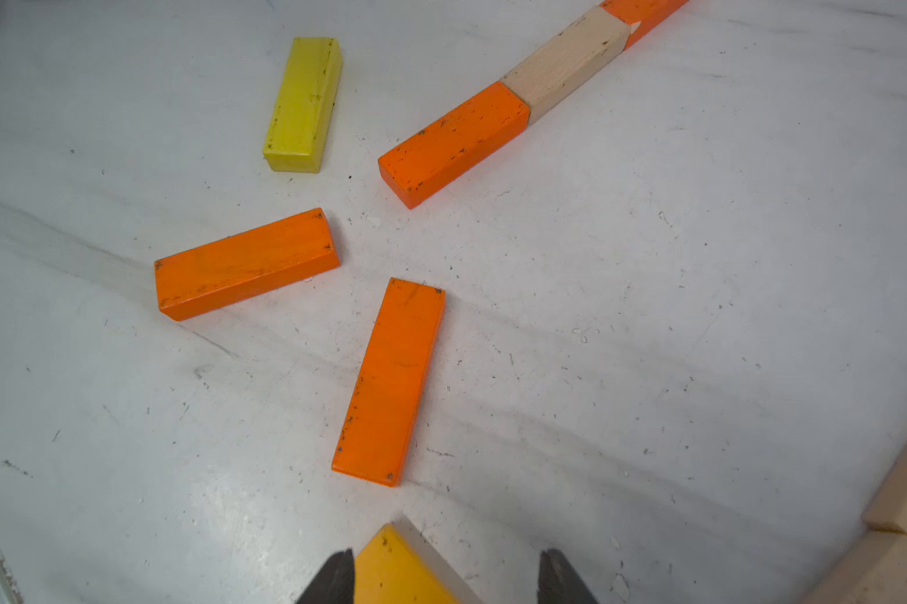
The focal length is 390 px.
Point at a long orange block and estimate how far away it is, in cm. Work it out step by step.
Pixel: (237, 267)
Endpoints: (158, 294), (331, 237)
Size in pixels = sqrt((331 - 158)^2 + (294 - 237)^2) = 182 px
True size: about 8.7 cm
Distance from the camera = focal length * true size / size in pixels = 390 * 8.7 / 182 = 18.6 cm
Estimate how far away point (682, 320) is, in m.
0.195
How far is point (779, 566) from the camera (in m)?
0.161
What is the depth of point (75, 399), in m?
0.190
